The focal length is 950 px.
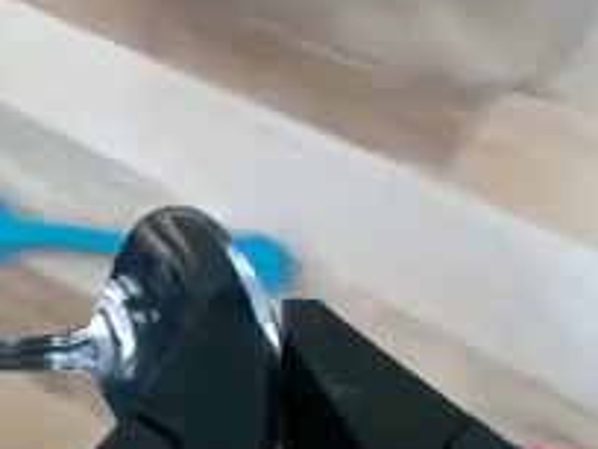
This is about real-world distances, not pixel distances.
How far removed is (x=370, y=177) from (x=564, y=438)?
4.06 inches

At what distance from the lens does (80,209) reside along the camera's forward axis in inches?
14.61

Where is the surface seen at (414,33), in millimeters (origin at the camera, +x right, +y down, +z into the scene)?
(40, -68, 342)

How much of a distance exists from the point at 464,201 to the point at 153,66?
139mm

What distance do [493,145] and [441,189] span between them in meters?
0.022

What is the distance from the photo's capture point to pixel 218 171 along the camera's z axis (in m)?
0.354

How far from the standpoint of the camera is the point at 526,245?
1.006 ft

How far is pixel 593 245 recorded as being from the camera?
30.0 cm

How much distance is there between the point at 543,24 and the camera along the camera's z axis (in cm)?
32.7

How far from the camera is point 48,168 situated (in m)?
0.383

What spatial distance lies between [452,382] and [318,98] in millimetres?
112

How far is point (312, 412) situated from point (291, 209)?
25.8cm

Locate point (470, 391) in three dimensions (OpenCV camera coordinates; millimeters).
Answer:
(51, 50, 299)

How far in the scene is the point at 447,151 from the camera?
0.326 m

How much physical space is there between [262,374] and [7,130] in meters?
0.341

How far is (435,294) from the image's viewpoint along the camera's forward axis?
0.312 metres

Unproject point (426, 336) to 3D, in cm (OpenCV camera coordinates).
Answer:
(3.9, 3.5, 30.9)

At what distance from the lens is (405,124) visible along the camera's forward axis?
13.13 inches
